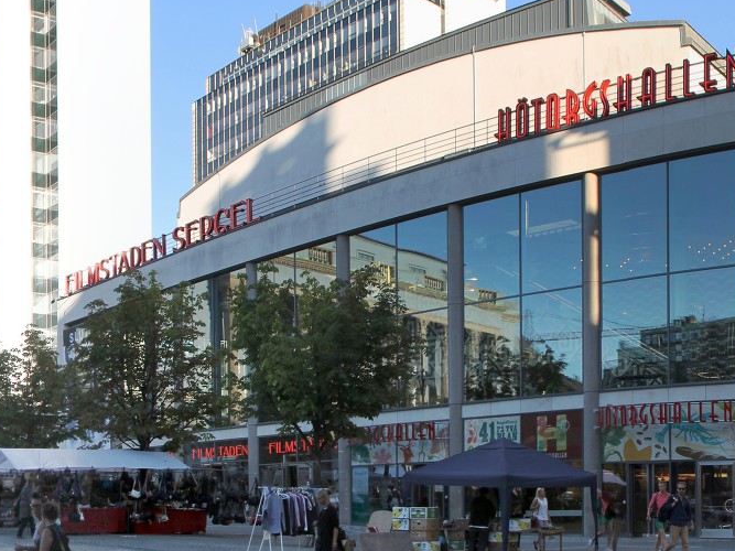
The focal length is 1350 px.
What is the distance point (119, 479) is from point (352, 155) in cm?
1551

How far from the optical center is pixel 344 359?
3714 centimetres

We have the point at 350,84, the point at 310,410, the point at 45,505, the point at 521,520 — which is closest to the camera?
the point at 45,505

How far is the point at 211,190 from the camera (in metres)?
66.6

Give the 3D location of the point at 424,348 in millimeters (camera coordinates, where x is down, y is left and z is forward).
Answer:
(2494, -1960, 46109)

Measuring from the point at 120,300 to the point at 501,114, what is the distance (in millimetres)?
14156

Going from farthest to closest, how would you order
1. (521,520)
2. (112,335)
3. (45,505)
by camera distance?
(112,335)
(521,520)
(45,505)

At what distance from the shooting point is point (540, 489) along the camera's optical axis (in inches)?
1243

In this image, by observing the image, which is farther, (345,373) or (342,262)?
(342,262)

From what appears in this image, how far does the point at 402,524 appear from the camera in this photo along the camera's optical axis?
98.4ft

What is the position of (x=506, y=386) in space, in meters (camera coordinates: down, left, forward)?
(3.56, -4.47, 43.40)

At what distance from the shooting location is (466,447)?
1782 inches

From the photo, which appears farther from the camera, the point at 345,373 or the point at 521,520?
the point at 345,373

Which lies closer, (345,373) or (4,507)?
(345,373)

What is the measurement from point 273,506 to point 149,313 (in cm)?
1795

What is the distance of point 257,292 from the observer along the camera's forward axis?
1618 inches

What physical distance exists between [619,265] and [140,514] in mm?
15988

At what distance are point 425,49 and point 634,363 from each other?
1926 cm

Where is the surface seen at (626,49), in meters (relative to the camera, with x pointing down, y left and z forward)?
(-7.90, -9.03, 46.47)

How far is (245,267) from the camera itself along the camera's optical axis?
57.4m

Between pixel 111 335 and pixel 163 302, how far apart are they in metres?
2.06

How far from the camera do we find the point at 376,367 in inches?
1506

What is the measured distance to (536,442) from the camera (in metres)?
42.0
